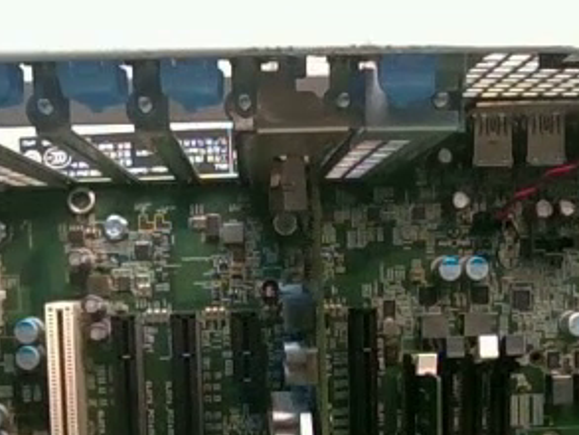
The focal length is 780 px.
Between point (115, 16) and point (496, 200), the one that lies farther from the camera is point (496, 200).
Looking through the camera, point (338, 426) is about 269 mm away.
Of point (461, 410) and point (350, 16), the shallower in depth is point (350, 16).
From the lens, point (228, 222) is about 272 mm away.
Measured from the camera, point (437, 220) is 276 mm away.
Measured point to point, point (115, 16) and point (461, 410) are 194 mm apart.
